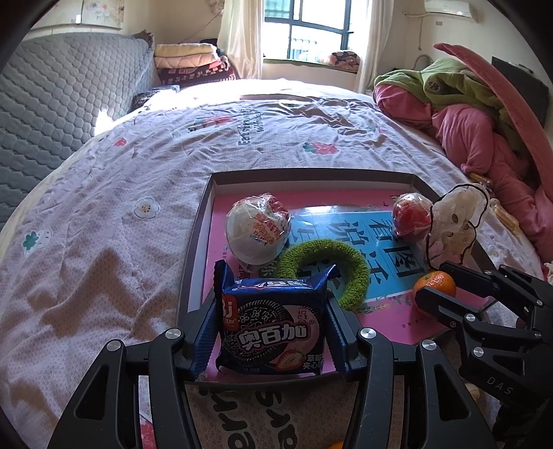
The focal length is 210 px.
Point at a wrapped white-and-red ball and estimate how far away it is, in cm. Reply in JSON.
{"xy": [257, 229], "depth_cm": 15.4}
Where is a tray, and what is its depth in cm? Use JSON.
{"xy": [198, 238], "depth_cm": 18.1}
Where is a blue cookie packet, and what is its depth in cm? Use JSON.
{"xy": [272, 327], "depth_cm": 9.5}
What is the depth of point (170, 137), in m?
0.379
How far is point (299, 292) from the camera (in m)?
0.099
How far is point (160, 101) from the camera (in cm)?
61.5
